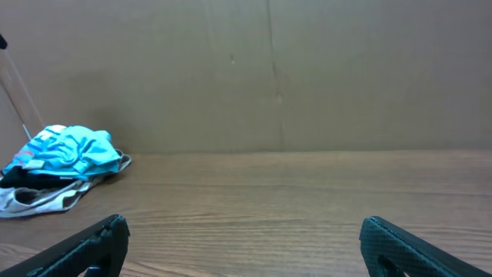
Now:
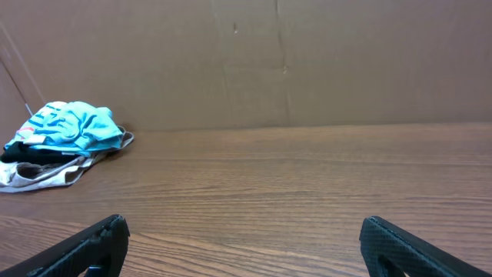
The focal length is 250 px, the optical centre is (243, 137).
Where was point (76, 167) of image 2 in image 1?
[74, 191]
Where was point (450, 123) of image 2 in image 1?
[436, 150]
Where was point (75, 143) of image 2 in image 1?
[74, 167]
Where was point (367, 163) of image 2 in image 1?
[358, 190]
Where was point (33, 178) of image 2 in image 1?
[30, 203]
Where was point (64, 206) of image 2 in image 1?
[61, 233]
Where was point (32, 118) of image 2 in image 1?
[31, 142]
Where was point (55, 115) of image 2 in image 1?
[55, 140]
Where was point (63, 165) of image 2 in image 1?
[60, 190]
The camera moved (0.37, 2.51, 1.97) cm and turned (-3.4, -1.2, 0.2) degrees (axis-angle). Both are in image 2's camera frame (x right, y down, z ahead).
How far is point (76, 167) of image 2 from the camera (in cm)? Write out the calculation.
In image 1: (74, 191)
Lens distortion: small
Corrected for the turn = (74, 191) rotated by (3.4, 1.2, -0.2) degrees = (83, 176)
Shift in y = 176 - 167 = 9 px, too small to triangulate
Depth ≈ 56.0 cm
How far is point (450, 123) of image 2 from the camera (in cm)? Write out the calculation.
In image 1: (436, 150)
Lens distortion: small
Corrected for the turn = (436, 150) rotated by (3.4, 1.2, -0.2) degrees = (444, 135)
Shift in y = 135 - 123 = 12 px
Pixels from centre = 135 - 137 = -2 px
Depth = (focal length × move down - pixels from centre × move ahead) / shift = (250 × 2.51 - (-2) × 1.97) / 12 = (627.5 - (-3.94)) / 12 = 631.44 / 12 = 52.6 cm
